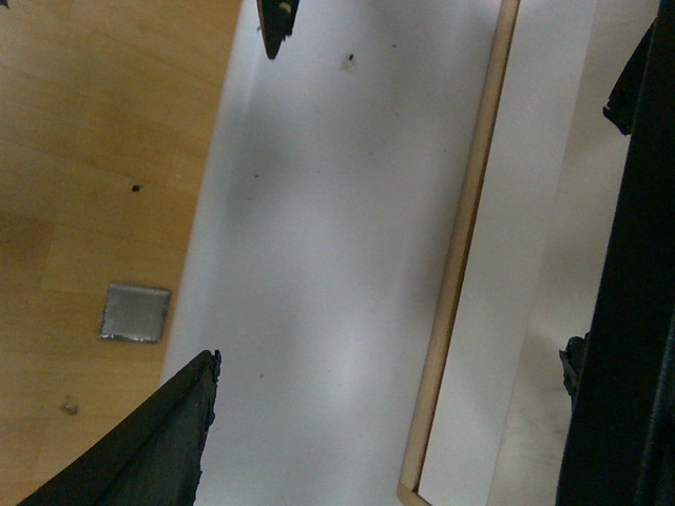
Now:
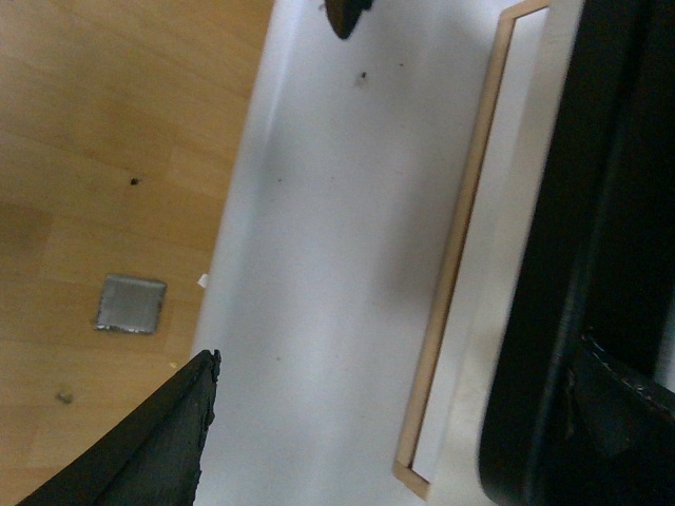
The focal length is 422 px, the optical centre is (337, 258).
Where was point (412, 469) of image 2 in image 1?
[418, 494]
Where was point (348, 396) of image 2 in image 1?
[344, 415]
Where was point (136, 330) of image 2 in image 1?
[141, 339]
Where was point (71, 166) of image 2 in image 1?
[71, 174]
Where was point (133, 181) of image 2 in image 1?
[135, 188]
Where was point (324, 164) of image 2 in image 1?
[308, 158]
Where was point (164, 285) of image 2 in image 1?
[168, 292]
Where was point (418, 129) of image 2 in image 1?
[415, 116]
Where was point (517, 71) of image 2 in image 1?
[524, 48]
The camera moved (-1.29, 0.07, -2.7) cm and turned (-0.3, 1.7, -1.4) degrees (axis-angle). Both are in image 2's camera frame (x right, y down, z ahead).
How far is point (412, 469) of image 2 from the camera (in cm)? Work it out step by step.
Match in image 1: (418, 494)
Lens distortion: small
Corrected for the turn = (418, 494) rotated by (0.3, -1.7, 1.4) degrees = (399, 492)
Parallax in y = 492 - 469 = 23 px
Pixels from centre = 492 - 258 = 234 px
Depth = (focal length · move down - pixels from centre · move ahead) / parallax = (422 · 0.07 - 234 · (-2.7)) / 23 = (29.54 - (-631.8)) / 23 = 661.34 / 23 = 28.8 cm
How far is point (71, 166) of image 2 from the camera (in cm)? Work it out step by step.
Match in image 1: (71, 174)
Lens distortion: small
Corrected for the turn = (71, 174) rotated by (0.3, -1.7, 1.4) degrees = (55, 163)
Parallax in x = 55 - 71 = -16 px
Pixels from centre = 55 - 337 = -282 px
Depth = (focal length · move right - pixels from centre · move ahead) / parallax = (422 · (-1.29) - (-282) · (-2.7)) / (-16) = (-544.38 - 761.4) / (-16) = -1305.78 / (-16) = 81.6 cm
